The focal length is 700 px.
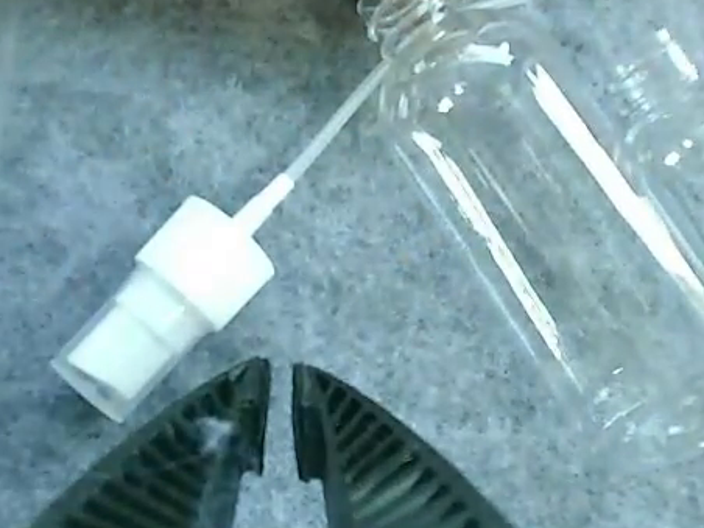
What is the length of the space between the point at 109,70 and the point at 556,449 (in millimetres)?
126

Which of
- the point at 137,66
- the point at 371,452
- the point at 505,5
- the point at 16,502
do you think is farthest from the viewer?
the point at 505,5

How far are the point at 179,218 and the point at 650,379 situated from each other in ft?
0.368

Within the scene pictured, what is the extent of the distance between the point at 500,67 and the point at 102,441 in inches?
4.85

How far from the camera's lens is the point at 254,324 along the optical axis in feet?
0.469

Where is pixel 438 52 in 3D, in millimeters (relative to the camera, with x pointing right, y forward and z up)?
(20, 163, 49)

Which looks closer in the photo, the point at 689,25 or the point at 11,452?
the point at 11,452

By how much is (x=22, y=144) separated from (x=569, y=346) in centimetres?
12.5

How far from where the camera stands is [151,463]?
0.315 ft

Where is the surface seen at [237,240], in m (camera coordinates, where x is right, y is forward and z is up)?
(-0.021, 0.128, 0.004)

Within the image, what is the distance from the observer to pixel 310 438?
111 millimetres

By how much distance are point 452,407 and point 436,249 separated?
0.034 metres

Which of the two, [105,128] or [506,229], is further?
[506,229]

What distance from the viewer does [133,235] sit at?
0.140 m

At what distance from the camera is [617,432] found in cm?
16.0

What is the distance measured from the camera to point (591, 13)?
184mm

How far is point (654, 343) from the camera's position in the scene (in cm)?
16.7

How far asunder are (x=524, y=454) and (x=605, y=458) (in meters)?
0.019

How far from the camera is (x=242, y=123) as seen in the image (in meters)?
0.151

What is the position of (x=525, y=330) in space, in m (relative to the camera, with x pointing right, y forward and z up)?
(0.039, 0.159, -0.015)

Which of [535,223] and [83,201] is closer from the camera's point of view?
[83,201]

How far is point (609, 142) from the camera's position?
0.175 m

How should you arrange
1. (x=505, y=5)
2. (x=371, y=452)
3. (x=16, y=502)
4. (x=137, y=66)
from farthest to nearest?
1. (x=505, y=5)
2. (x=137, y=66)
3. (x=16, y=502)
4. (x=371, y=452)
